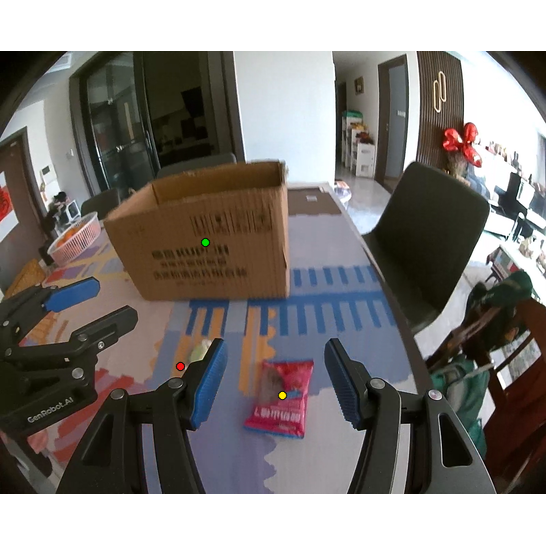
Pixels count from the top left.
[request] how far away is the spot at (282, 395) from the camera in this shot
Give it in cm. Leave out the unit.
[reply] 17.8
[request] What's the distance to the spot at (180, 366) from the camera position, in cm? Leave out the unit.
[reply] 21.8
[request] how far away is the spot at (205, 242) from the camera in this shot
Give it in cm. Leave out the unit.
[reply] 21.2
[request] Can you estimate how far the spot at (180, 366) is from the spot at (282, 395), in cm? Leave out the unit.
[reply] 12.6
